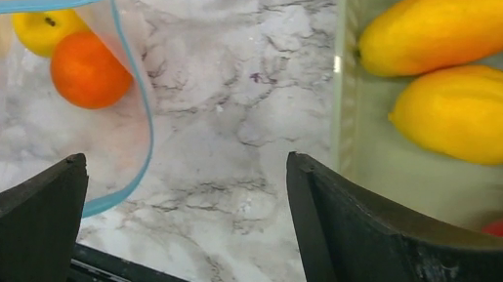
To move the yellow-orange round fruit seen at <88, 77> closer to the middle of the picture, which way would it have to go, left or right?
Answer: right
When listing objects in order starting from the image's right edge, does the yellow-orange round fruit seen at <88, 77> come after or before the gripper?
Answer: after
